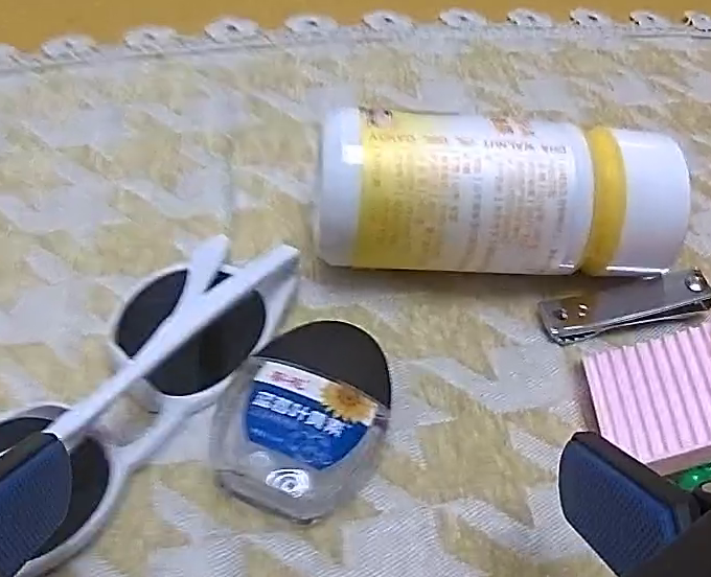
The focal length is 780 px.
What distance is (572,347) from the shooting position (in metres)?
0.217

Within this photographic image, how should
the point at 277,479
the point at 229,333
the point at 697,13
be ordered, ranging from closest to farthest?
the point at 277,479
the point at 229,333
the point at 697,13

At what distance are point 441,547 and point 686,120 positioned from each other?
0.716ft

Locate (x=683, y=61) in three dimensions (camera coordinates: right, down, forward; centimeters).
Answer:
(15.8, -10.7, 34.0)

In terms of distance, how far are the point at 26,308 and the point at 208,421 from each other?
0.064 meters

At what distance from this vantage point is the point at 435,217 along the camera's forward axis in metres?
0.202

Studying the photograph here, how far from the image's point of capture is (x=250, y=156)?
0.852ft

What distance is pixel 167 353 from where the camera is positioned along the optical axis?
183mm

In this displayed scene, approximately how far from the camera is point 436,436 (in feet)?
0.636

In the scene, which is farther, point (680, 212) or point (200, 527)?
point (680, 212)

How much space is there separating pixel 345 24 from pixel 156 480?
0.222m

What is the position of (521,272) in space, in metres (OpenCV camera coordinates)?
(0.047, -0.004, 0.219)

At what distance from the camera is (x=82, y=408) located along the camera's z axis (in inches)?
6.67

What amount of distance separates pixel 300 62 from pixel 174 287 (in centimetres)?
13.1

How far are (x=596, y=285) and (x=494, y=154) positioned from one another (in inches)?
2.20

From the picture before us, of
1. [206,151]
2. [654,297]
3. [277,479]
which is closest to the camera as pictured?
[277,479]

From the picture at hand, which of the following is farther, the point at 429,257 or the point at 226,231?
the point at 226,231

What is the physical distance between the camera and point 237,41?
0.309 metres

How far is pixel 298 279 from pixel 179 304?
0.124ft

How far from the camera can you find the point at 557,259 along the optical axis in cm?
21.2

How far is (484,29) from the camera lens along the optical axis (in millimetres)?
335

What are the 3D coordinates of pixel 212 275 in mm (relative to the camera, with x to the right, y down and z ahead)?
(-39, -3, 212)

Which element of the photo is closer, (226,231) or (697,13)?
(226,231)
